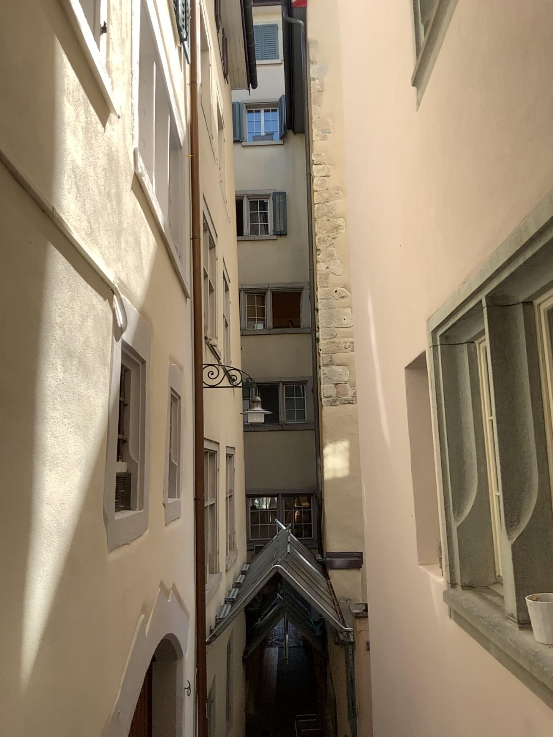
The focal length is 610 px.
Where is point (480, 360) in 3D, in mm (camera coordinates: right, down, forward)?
(833, -27, 2514)

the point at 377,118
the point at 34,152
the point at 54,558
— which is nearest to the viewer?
the point at 34,152

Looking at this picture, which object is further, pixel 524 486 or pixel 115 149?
pixel 115 149

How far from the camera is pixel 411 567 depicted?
12.1 feet

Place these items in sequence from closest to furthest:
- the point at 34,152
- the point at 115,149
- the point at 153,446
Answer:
1. the point at 34,152
2. the point at 115,149
3. the point at 153,446

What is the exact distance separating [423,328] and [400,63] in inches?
64.8

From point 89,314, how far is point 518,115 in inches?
74.2

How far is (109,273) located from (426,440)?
201 centimetres

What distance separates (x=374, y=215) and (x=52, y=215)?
310 centimetres

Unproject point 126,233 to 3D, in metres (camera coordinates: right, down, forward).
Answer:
(-0.90, -0.79, 3.65)

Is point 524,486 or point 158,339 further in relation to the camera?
point 158,339

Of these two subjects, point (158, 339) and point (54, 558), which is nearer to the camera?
point (54, 558)

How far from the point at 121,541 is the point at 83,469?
780mm

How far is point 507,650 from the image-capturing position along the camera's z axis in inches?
81.9

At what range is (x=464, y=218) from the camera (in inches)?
99.2

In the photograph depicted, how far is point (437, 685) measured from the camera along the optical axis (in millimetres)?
3178

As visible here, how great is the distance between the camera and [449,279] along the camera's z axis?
2744 millimetres

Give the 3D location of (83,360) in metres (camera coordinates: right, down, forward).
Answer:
(-0.84, -0.03, 2.66)

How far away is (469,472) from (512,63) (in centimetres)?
176

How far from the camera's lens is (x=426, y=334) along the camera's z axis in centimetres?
328

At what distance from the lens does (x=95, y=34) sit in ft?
9.94

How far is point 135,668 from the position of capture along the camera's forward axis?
11.6 feet

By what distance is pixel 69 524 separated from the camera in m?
2.42
